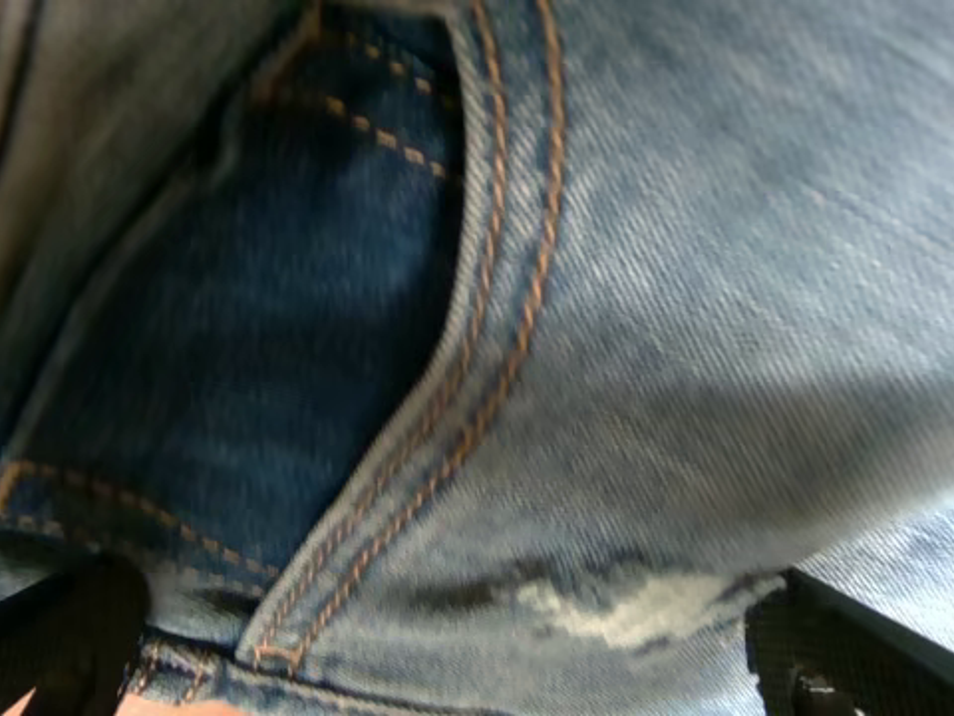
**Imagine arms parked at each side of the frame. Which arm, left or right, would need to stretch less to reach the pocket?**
Left.

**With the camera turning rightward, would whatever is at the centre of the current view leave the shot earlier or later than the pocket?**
Later.

